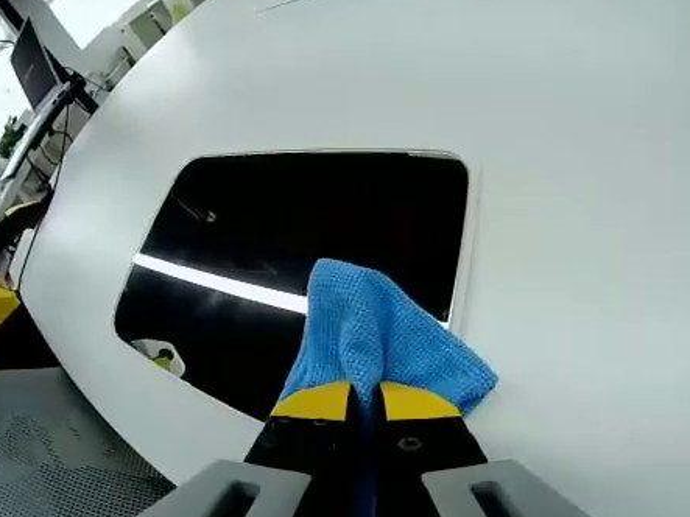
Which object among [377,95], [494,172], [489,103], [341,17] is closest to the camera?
[494,172]

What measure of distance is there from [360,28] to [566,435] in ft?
1.21

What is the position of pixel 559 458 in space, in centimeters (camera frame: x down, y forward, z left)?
(8.6, 9.6, -8.9)

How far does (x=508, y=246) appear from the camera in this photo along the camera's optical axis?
0.468 ft

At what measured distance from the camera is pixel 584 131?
15.2 cm

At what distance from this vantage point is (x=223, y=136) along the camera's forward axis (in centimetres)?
26.0

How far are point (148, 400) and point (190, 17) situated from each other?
2.985ft

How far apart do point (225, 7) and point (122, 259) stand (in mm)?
641

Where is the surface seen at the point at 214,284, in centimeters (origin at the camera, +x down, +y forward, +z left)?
(1.6, 18.5, 7.8)

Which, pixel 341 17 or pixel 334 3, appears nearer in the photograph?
pixel 341 17

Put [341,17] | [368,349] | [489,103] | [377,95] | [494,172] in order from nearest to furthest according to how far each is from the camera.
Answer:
[368,349]
[494,172]
[489,103]
[377,95]
[341,17]

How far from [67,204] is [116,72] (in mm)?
4721

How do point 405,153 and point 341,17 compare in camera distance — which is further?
point 341,17

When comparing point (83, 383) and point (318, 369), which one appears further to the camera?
point (83, 383)

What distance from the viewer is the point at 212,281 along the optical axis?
186mm

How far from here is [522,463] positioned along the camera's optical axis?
0.10m

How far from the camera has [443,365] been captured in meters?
0.11

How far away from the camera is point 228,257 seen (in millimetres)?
190

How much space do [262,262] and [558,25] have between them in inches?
13.06

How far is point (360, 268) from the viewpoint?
137 mm

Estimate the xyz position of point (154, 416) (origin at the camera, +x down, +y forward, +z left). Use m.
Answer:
(0.101, 0.163, 0.118)

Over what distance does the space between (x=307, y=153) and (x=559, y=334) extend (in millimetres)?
180

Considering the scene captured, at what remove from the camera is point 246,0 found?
0.50 meters
